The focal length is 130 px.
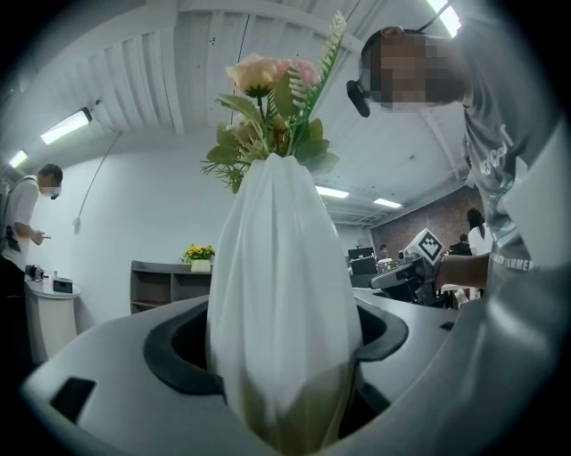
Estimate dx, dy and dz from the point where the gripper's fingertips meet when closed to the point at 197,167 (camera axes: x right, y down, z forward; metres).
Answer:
(-0.745, -0.572, 0.870)

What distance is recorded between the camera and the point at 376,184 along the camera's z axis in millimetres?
2412

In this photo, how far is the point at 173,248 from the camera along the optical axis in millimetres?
731

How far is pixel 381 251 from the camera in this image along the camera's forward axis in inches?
150.19

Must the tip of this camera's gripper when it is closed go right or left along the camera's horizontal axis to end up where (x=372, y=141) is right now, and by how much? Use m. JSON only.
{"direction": "right", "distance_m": 1.226}

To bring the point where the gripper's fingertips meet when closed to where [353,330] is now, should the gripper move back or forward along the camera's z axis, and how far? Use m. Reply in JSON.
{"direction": "back", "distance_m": 0.046}

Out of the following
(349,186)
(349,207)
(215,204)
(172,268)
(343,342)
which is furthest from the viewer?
(349,207)

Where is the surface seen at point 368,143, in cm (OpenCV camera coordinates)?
(118.4, -119.9, 154.0)

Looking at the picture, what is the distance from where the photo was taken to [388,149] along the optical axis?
5.150 feet

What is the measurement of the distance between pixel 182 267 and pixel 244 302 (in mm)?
898

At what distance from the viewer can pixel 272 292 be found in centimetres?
7.1

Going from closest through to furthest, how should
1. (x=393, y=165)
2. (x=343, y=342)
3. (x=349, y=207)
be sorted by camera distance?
(x=343, y=342) → (x=393, y=165) → (x=349, y=207)

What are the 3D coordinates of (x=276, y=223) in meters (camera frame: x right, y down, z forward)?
(-0.005, -0.003, 0.083)

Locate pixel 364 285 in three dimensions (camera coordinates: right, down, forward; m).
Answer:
(1.369, 0.977, 2.001)

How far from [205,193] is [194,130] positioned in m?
0.89

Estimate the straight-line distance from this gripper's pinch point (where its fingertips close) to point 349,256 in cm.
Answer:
409.9

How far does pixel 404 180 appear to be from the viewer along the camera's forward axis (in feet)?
7.16

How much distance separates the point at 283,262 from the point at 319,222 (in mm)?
34

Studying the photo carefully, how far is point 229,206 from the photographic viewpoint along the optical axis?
965 mm

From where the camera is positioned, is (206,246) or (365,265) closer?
(206,246)

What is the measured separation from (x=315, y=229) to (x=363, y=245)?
4946mm

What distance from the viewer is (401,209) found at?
10.712 ft

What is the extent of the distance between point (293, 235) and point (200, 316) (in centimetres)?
7.9

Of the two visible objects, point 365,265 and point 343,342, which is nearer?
point 343,342

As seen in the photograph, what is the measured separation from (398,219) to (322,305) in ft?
15.91

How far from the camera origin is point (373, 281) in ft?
0.84

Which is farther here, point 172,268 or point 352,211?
point 352,211
